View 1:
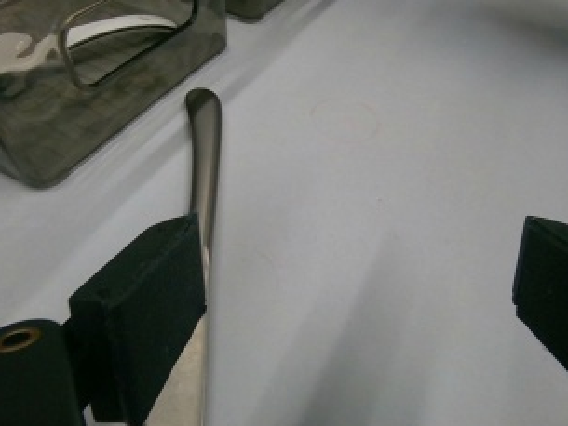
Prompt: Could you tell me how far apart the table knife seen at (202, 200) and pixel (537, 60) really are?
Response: Around 0.278 metres.

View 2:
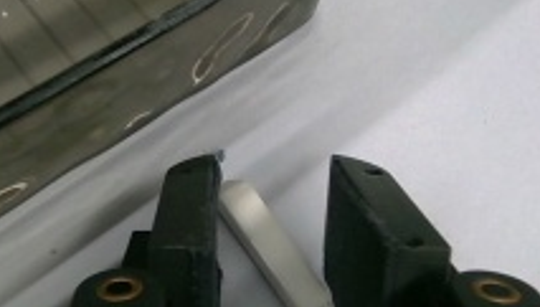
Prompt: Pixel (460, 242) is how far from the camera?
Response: Around 0.124 metres.

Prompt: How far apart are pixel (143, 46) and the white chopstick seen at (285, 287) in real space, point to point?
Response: Around 0.055 metres.

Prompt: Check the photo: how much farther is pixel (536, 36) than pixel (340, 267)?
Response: Around 0.062 metres.

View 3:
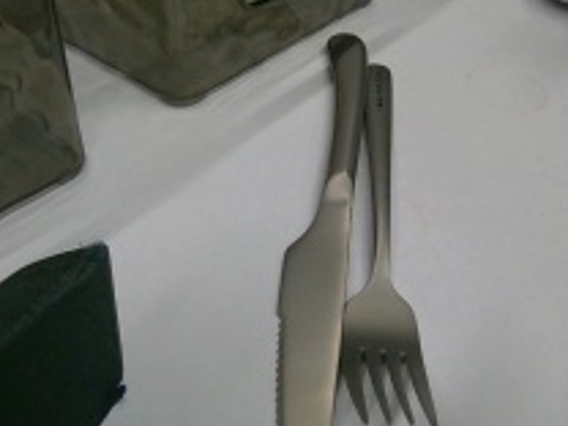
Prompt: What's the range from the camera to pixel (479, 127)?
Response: Around 0.258 metres.

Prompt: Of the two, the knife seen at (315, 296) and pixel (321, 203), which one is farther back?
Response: Pixel (321, 203).

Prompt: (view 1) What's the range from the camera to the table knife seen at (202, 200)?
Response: Around 0.184 metres.

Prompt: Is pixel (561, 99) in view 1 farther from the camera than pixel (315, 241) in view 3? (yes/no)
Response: Yes.

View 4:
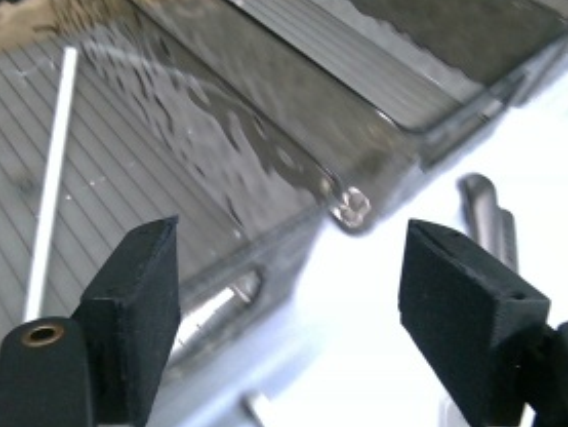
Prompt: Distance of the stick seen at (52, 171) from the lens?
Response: Around 0.229 metres.

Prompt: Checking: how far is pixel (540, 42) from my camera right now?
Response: Around 0.283 metres.

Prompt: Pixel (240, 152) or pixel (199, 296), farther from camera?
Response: Pixel (240, 152).

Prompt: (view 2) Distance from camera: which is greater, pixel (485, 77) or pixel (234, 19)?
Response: Pixel (485, 77).

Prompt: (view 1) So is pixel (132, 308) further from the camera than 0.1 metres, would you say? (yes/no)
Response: No.

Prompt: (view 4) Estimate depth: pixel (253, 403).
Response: Around 0.183 metres.

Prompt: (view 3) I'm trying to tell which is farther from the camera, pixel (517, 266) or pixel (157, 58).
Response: Pixel (157, 58).

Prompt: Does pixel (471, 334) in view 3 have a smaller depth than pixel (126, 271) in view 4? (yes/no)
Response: No.

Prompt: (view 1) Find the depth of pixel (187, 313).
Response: Around 0.090 metres.

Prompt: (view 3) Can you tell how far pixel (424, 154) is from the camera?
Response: Around 0.241 metres.

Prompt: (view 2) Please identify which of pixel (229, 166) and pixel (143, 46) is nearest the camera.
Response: Pixel (143, 46).

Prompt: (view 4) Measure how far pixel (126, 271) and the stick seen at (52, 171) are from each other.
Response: Around 0.184 metres.

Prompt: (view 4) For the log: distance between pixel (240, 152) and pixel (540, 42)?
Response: Around 0.209 metres.

